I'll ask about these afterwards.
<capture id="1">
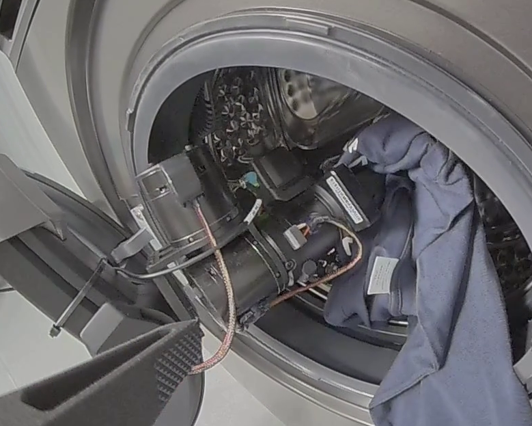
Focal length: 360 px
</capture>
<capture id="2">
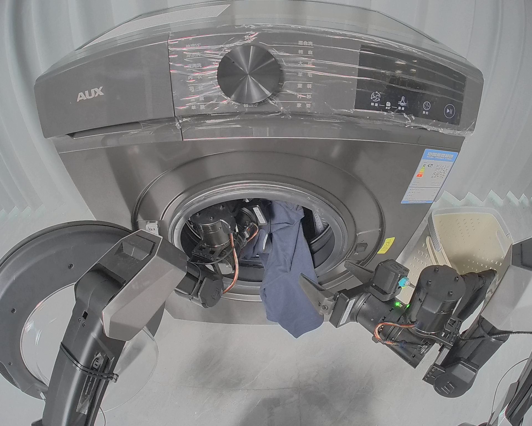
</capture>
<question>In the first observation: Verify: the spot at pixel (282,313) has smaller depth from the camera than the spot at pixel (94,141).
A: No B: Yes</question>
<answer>A: No</answer>
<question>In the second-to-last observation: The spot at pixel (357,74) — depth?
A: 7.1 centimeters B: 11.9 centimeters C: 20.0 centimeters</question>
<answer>B: 11.9 centimeters</answer>
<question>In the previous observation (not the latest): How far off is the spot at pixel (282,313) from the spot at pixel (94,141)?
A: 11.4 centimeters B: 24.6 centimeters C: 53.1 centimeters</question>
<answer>B: 24.6 centimeters</answer>
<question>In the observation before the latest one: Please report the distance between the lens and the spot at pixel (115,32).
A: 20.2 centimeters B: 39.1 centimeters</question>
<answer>A: 20.2 centimeters</answer>
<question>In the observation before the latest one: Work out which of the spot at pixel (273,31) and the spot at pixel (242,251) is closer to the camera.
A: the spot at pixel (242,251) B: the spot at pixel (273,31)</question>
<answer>B: the spot at pixel (273,31)</answer>
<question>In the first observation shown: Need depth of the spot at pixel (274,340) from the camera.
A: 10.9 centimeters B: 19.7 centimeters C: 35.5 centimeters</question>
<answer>C: 35.5 centimeters</answer>
